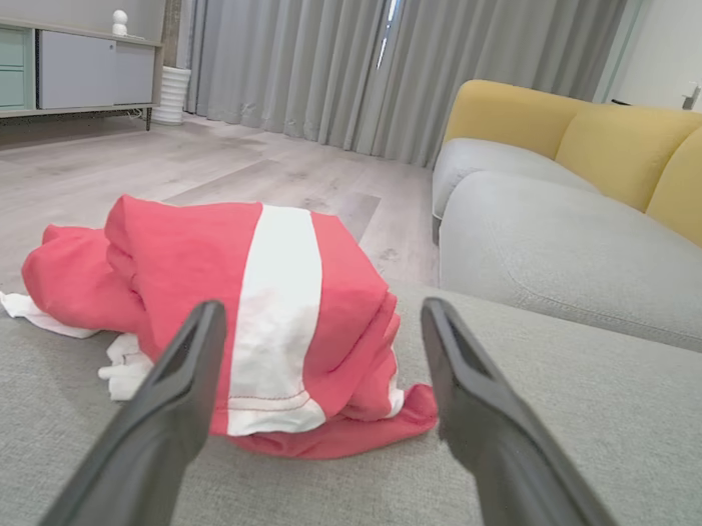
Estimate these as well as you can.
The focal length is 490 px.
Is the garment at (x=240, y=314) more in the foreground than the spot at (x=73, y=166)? Yes
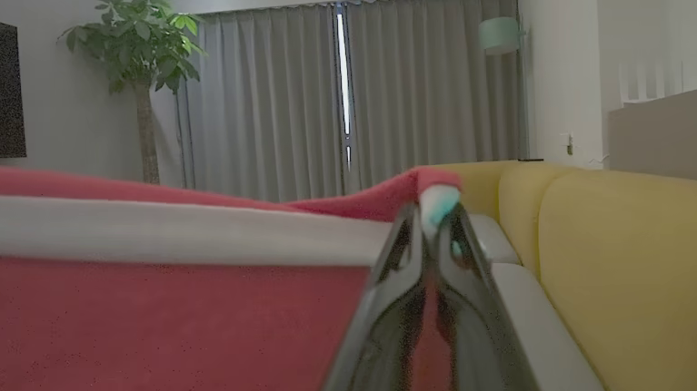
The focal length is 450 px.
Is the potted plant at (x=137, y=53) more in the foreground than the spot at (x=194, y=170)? Yes
